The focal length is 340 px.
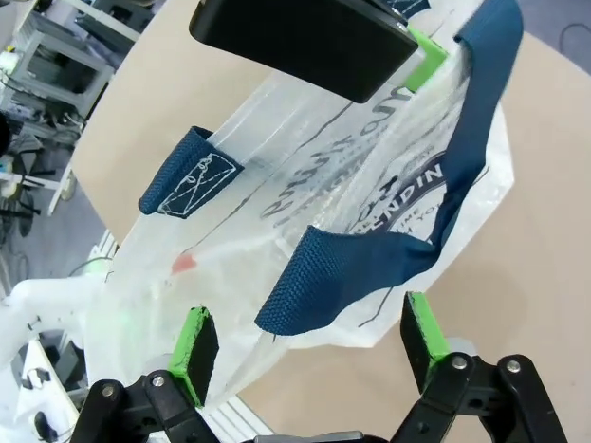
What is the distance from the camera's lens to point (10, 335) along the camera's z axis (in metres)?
0.487

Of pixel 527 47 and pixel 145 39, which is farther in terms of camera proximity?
pixel 145 39

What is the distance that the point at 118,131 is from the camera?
1.944 feet

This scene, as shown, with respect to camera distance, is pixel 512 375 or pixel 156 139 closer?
pixel 512 375

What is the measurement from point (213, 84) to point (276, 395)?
18.43 inches

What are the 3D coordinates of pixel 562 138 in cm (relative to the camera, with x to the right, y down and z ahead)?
(30.9, -9.8, 30.6)

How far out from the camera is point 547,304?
29.3 centimetres

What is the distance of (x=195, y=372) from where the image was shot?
4.18 inches

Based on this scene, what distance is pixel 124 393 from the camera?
8.5 cm

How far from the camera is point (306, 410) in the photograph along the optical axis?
38.4 cm

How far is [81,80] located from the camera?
2.043 m

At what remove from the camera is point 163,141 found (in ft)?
1.751

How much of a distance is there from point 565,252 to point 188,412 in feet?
1.268

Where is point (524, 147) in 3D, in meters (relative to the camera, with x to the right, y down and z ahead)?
(0.260, -0.085, 0.326)

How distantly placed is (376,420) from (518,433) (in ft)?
1.109

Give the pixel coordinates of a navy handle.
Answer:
[372, 258]

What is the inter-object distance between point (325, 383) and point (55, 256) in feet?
8.717

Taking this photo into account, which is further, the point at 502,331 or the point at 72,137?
the point at 72,137
